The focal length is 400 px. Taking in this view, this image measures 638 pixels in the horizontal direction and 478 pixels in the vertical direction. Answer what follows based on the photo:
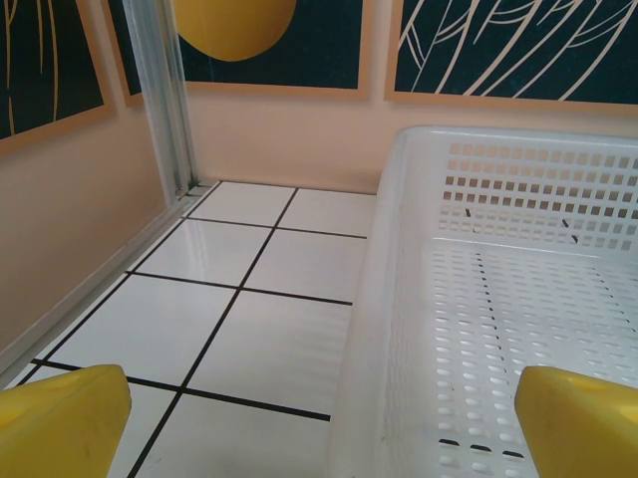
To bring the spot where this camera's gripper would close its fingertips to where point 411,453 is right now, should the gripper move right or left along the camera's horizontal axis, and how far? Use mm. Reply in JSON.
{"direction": "right", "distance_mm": 47}

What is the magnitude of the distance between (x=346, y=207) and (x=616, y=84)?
11.86 inches

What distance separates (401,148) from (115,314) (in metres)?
0.249

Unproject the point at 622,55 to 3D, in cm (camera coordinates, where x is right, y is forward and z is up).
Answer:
(30.0, 38.4, 18.3)

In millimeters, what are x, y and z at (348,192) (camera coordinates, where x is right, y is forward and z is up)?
(41, 518, 64)

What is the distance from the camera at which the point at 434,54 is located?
1.373 feet

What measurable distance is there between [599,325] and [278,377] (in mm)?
232

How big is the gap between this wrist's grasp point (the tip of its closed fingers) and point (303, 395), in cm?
15.4

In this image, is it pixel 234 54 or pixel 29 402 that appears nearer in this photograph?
pixel 29 402

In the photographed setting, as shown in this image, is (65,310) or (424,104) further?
(424,104)

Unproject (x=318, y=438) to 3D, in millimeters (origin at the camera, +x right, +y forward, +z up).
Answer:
(1, 213, -107)

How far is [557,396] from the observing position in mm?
79

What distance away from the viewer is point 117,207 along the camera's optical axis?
0.433 metres

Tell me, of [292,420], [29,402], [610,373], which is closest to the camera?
[29,402]

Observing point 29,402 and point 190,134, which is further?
point 190,134

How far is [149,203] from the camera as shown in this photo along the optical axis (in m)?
0.490

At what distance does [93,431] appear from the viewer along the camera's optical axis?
0.082m

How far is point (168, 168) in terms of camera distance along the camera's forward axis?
519 mm

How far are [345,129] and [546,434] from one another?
434 millimetres

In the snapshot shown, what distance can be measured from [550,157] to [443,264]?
0.422 feet

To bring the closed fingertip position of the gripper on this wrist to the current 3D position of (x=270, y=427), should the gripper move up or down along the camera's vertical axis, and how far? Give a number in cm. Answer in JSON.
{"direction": "down", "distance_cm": 7.0}

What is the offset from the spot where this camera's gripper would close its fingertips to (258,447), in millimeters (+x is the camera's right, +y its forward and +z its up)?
(-33, 115, -76)

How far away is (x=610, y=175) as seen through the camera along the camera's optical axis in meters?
0.328

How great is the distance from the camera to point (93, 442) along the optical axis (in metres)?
0.082

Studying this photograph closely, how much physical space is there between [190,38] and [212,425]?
1.407 feet

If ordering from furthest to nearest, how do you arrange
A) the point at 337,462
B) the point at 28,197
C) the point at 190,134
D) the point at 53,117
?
the point at 190,134 > the point at 53,117 > the point at 28,197 > the point at 337,462

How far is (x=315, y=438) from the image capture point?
8.39 inches
